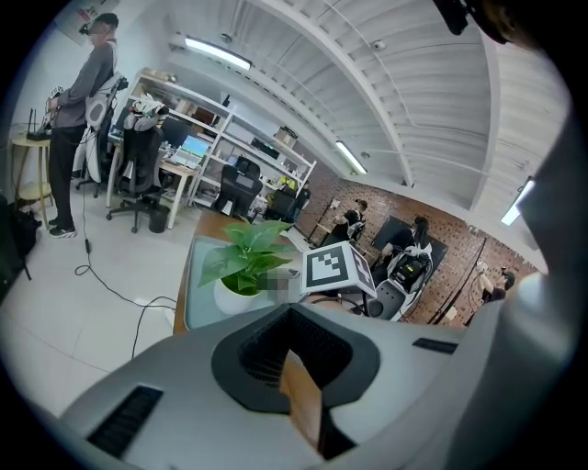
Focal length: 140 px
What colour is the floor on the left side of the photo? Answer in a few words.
White or pale grey.
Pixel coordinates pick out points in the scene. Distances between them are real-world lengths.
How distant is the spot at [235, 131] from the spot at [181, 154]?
About 2.55 m.
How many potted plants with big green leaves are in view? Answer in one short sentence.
There is one potted plant with big green leaves.
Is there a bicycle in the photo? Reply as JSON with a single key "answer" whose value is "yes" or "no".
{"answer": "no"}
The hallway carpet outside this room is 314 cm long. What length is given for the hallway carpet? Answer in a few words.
314 cm
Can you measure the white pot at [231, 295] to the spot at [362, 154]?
About 3.16 m.
